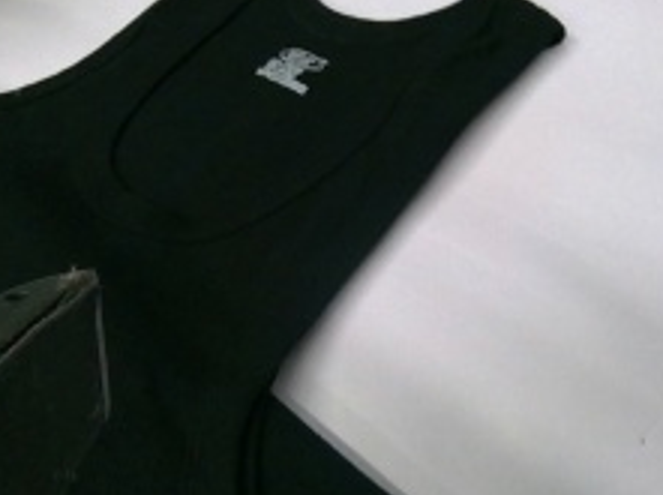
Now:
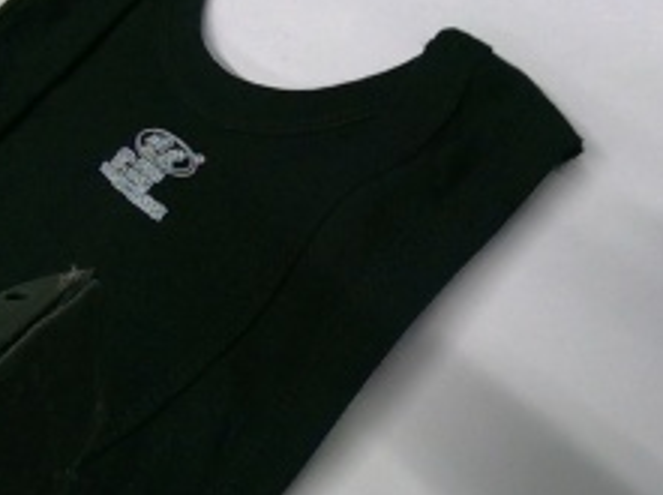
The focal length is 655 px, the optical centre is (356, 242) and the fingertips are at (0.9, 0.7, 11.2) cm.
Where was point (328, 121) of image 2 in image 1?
[405, 36]
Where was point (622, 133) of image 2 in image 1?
[589, 29]
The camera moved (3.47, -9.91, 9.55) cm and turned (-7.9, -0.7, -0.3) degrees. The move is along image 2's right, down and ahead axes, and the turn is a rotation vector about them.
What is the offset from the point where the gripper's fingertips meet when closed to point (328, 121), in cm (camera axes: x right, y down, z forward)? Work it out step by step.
Match in image 1: (405, 36)
Lens distortion: small
Without the rotation = (405, 36) rotated by (7.9, 0.7, 0.3) degrees = (417, -68)
Disparity in y = -68 - 121 = -189 px
Pixels from centre = -68 - 242 = -310 px
Depth = (focal length * move down - pixels from centre * move ahead) / disparity = (655 * (-9.91) - (-310) * 9.55) / (-189) = (-6491.05 - (-2960.5)) / (-189) = -3530.55 / (-189) = 18.7 cm
Right of the camera = (x - centre x) * depth / focal length = (328 - 356) * 18.7 / 655 = -0.8 cm
Down from the camera = (y - centre y) * depth / focal length = (121 - 242) * 18.7 / 655 = -3.5 cm
Offset = (right, down, depth) - fingertips = (-0.8, -3.5, 18.7) - (0.9, 0.7, 11.2) = (-1.7, -4.2, 7.5) cm
Is that point where the fingertips would close? no
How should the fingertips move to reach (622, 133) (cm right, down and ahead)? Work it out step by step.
Match in image 1: (589, 29)
Lens distortion: small
Without the rotation = (589, 29) rotated by (7.9, 0.7, 0.3) degrees = (613, -76)
Disparity in y = -76 - 133 = -209 px
Pixels from centre = -76 - 242 = -318 px
Depth = (focal length * move down - pixels from centre * move ahead) / disparity = (655 * (-9.91) - (-318) * 9.55) / (-209) = (-6491.05 - (-3036.9)) / (-209) = -3454.15 / (-209) = 16.5 cm
Right of the camera = (x - centre x) * depth / focal length = (622 - 356) * 16.5 / 655 = 6.7 cm
Down from the camera = (y - centre y) * depth / focal length = (133 - 242) * 16.5 / 655 = -2.7 cm
Offset = (right, down, depth) - fingertips = (6.7, -2.7, 16.5) - (0.9, 0.7, 11.2) = (5.8, -3.4, 5.3) cm
Is that point where the fingertips would close? no
